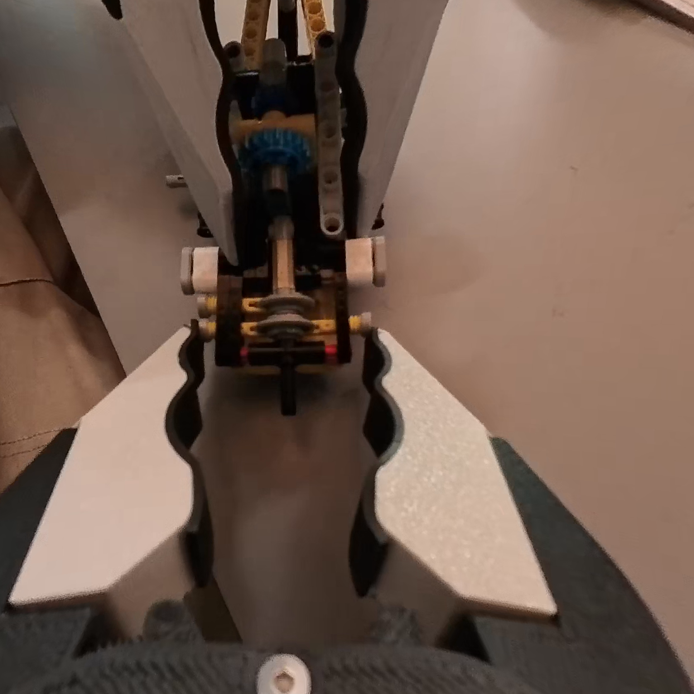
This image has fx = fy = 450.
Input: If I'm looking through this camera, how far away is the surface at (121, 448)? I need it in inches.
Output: Roughly 3.1 inches from the viewpoint.
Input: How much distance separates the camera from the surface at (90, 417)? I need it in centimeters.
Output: I'd say 8.7 centimeters.
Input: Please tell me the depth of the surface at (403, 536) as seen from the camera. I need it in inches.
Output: It's roughly 2.8 inches from the lens.
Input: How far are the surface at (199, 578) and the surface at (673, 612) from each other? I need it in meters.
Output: ~0.137 meters
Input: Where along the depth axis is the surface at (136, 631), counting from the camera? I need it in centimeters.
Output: About 6.0 centimeters.
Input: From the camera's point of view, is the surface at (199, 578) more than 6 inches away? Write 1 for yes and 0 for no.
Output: 0
